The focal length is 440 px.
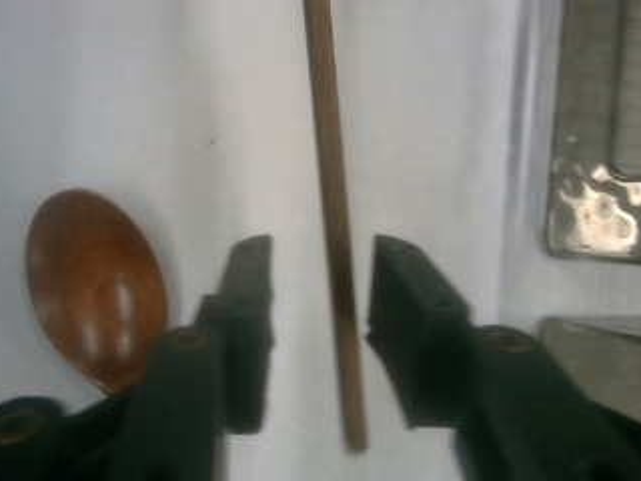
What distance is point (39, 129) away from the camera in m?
0.140

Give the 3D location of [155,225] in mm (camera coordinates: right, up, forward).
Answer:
(-61, 6, 155)

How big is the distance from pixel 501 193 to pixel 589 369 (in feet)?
0.276

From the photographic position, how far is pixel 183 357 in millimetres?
63

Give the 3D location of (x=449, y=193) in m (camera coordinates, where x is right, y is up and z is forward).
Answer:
(0.057, 0.021, 0.201)

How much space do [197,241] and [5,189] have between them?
0.067 m

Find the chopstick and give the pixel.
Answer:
[335,201]

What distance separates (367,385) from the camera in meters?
0.190

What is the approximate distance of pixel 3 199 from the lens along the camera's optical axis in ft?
0.450

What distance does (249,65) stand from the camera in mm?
166

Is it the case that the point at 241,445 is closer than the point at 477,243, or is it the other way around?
the point at 241,445

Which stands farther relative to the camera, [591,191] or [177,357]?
[591,191]

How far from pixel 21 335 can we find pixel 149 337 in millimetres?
46

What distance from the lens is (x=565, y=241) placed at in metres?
0.208

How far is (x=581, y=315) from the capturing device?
0.760ft

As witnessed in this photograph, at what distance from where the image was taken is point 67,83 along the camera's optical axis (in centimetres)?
14.3

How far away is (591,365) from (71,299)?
206mm
